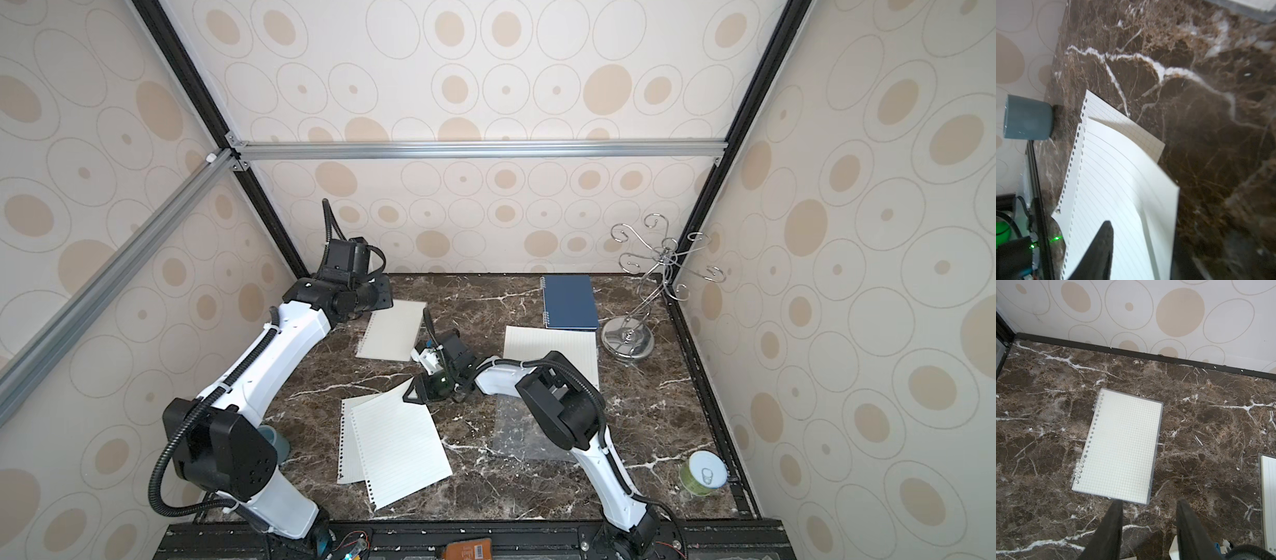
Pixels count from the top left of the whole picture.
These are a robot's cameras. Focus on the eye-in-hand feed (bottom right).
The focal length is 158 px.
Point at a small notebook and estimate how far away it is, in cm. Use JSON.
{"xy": [1120, 444], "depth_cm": 33.6}
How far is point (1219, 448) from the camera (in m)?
0.36
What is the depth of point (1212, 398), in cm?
40.2
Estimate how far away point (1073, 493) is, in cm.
30.5
